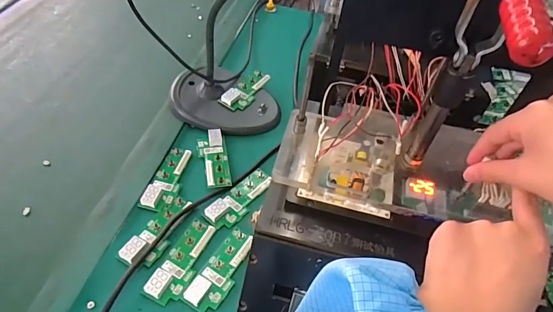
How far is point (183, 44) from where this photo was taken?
667mm

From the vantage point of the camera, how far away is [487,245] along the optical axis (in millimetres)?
265

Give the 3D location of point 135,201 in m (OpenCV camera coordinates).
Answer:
(-0.168, 0.055, 0.450)

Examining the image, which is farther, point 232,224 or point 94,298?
point 232,224

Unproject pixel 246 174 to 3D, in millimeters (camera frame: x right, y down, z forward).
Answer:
(-40, 24, 494)

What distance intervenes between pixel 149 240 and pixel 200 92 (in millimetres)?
243

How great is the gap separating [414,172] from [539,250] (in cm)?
12.7

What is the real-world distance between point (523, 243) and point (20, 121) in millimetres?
609

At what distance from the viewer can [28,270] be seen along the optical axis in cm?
39.3

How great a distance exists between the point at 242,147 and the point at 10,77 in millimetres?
399

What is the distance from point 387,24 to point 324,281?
0.214 m

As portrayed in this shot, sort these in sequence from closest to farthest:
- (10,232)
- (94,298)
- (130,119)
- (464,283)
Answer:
(464,283) < (94,298) < (10,232) < (130,119)

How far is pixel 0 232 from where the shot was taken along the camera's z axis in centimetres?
41.5

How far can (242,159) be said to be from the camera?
51.1 cm

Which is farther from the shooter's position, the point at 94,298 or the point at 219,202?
the point at 219,202

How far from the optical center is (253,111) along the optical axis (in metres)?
0.563

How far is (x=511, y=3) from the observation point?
217mm

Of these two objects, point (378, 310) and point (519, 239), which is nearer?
point (378, 310)

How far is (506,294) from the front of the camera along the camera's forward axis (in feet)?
0.810

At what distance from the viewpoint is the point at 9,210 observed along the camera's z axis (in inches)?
17.16

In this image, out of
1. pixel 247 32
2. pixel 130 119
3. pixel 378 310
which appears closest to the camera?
pixel 378 310

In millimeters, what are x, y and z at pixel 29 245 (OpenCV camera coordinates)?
(-272, 98, 410)

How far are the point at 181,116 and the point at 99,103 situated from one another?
0.141 meters
